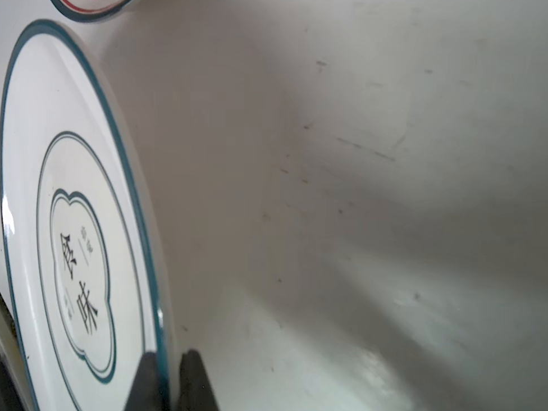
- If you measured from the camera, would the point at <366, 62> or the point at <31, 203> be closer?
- The point at <366, 62>
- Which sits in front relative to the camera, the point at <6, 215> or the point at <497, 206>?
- The point at <497, 206>
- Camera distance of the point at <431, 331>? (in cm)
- 11.2 cm
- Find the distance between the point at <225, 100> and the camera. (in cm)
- 13.9 cm
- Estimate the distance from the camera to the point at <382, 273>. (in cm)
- 11.7 cm
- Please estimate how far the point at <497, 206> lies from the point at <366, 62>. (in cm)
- 4.5 cm
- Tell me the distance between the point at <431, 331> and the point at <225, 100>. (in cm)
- 8.9 cm
